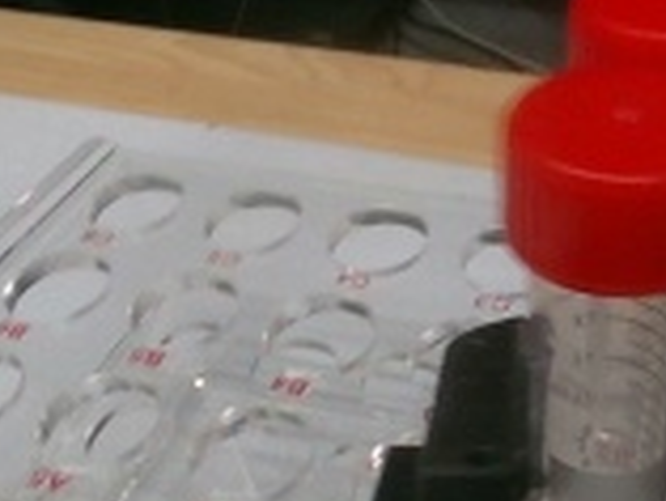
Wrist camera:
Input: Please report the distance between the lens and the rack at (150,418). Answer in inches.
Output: 5.5 inches.
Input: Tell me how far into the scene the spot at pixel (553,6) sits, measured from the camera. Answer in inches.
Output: 71.6 inches.
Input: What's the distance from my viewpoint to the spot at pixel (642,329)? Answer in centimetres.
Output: 6.8 centimetres.
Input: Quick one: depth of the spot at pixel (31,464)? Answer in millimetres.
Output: 137 millimetres.
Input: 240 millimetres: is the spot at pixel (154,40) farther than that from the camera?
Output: Yes.
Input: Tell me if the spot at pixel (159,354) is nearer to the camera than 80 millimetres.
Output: No.
